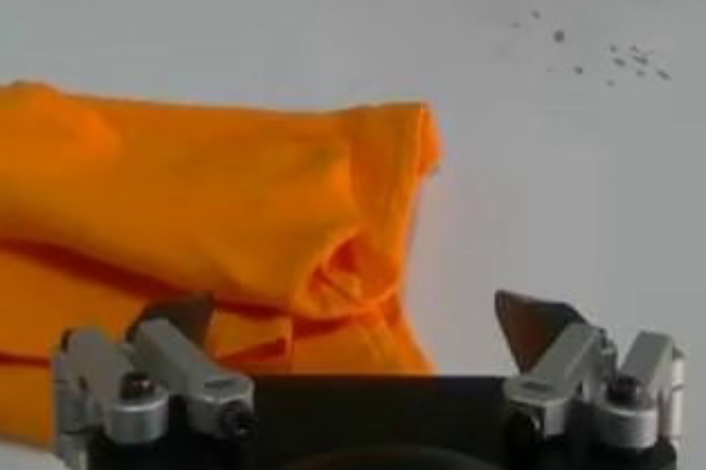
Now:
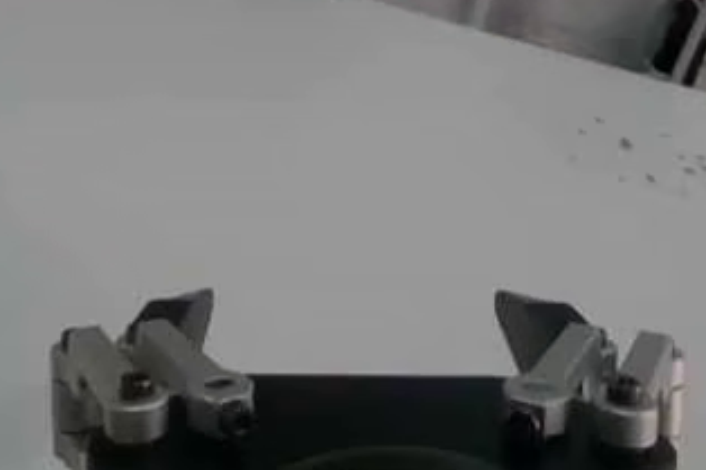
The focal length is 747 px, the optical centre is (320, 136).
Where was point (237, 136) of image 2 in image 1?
[165, 38]
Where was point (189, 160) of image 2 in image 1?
[114, 64]
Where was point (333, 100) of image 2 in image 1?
[267, 0]
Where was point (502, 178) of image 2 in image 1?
[431, 74]
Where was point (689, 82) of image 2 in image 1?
out of view
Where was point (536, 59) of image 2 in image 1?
out of view
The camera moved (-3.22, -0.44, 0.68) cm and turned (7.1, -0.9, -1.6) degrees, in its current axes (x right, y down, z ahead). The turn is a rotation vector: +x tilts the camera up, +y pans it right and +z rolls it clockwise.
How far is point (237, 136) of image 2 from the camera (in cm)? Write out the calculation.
Match in image 1: (165, 38)
Lens distortion: small
With the camera's turn undone = (165, 38) rotated by (-7.1, 0.9, 1.6) degrees = (180, 127)
Disparity in x = 180 - 237 = -57 px
Pixels from centre = 180 - 320 = -140 px
Depth = (focal length · move right - pixels from centre · move ahead) / disparity = (747 · (-3.22) - (-140) · 0.68) / (-57) = (-2405.34 - (-95.2)) / (-57) = -2310.14 / (-57) = 40.5 cm
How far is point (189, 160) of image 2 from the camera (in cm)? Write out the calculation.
Match in image 1: (114, 64)
Lens distortion: small
With the camera's turn undone = (114, 64) rotated by (-7.1, 0.9, 1.6) degrees = (128, 151)
Disparity in x = 128 - 189 = -61 px
Pixels from centre = 128 - 320 = -192 px
Depth = (focal length · move right - pixels from centre · move ahead) / disparity = (747 · (-3.22) - (-192) · 0.68) / (-61) = (-2405.34 - (-130.56)) / (-61) = -2274.78 / (-61) = 37.3 cm
